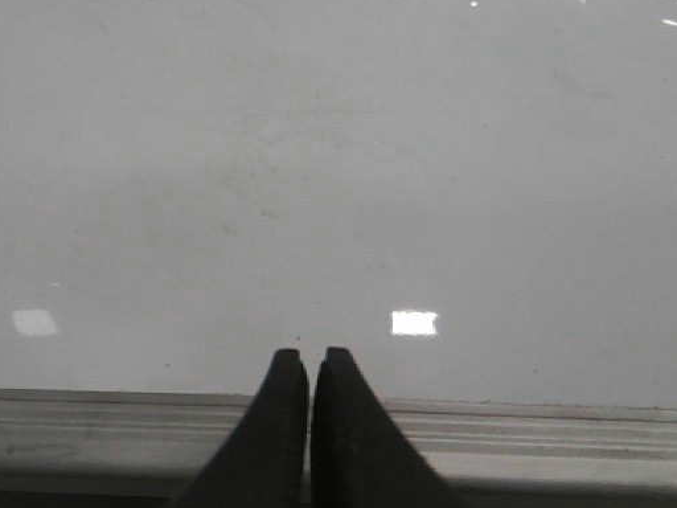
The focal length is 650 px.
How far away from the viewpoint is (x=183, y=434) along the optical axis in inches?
6.86

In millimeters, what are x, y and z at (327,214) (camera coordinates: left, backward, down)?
(3, -174, -10)

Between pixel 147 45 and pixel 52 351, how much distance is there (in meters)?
0.087

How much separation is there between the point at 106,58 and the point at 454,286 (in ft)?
0.371

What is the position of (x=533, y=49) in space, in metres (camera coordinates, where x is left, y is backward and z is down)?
(-0.052, -0.173, -0.054)

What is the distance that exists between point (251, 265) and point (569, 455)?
3.68 inches

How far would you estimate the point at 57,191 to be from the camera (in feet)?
0.574

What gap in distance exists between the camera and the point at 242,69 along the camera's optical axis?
6.88 inches

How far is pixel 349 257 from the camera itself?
0.174m

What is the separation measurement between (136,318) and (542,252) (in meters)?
0.108

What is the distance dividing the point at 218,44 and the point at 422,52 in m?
0.056

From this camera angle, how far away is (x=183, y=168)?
0.573 feet

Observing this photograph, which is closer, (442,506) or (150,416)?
(442,506)

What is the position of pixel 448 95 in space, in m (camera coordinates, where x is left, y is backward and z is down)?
(-0.030, -0.174, -0.042)

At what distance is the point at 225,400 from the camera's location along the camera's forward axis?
0.175 meters

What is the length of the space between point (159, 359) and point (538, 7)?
0.452ft

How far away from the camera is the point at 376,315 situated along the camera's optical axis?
0.570 ft

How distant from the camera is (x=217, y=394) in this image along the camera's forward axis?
0.573ft

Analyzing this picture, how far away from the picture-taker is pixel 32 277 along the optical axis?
175 millimetres

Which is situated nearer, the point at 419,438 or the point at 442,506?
the point at 442,506
